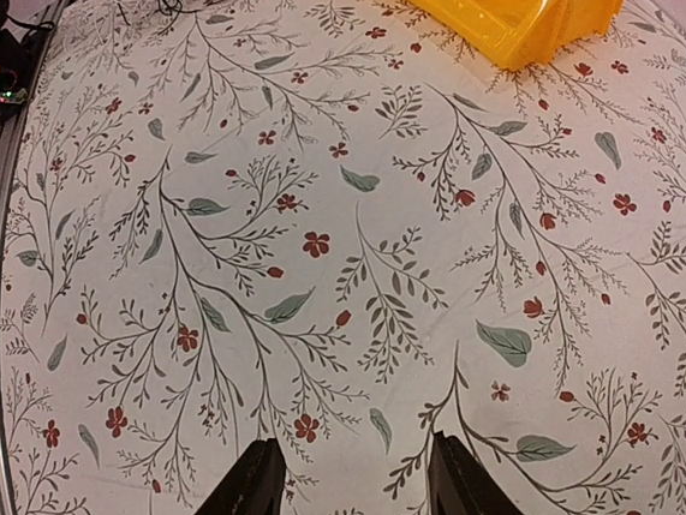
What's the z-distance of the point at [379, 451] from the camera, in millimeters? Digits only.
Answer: 192
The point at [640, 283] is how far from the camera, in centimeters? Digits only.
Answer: 20.1
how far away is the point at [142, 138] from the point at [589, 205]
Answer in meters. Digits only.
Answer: 0.335
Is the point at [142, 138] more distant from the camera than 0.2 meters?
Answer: Yes.
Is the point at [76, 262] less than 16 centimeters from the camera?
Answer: No.
